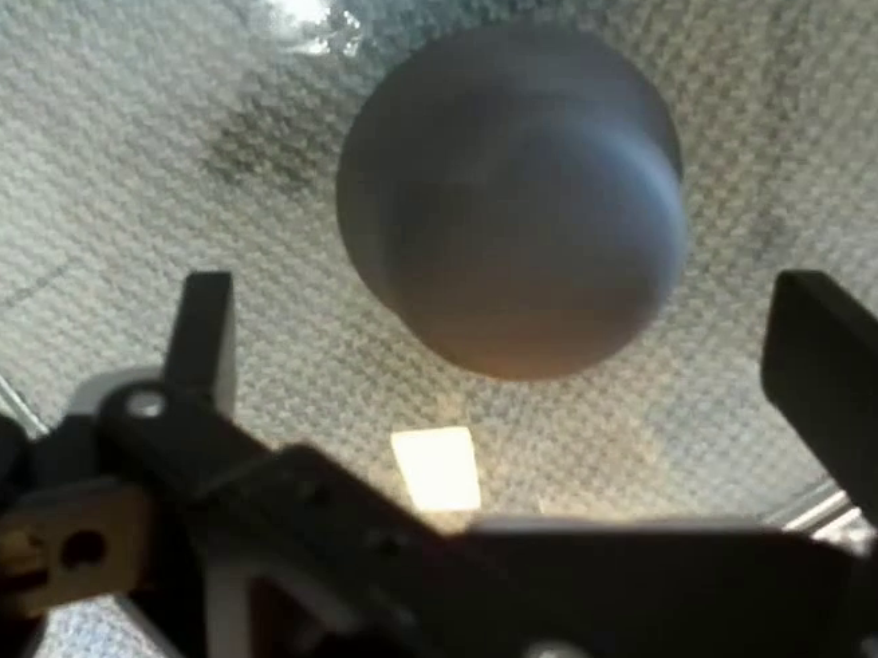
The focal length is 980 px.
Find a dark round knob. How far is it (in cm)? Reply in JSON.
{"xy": [508, 161], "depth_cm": 14.7}
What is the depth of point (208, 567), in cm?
9.7
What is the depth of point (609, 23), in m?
0.200
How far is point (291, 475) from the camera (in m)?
0.094
